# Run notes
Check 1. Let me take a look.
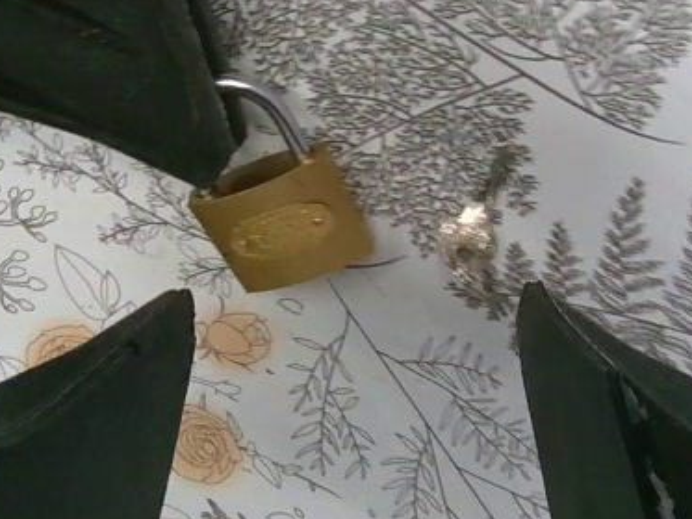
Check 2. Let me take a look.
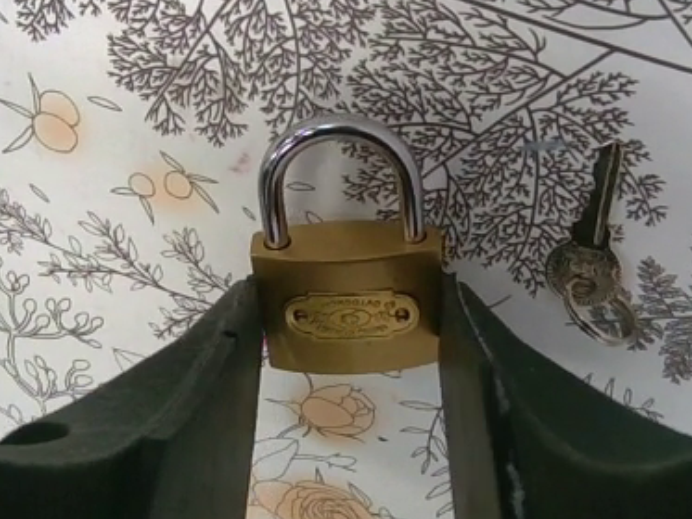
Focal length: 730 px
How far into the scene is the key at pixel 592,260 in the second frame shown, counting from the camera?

142 millimetres

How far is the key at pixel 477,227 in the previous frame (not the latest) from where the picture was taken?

183 millimetres

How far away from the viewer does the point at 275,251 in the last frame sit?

142 millimetres

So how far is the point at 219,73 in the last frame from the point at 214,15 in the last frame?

11 millimetres

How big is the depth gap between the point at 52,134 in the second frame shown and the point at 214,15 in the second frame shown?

25 millimetres

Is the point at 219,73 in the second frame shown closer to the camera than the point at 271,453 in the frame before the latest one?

yes

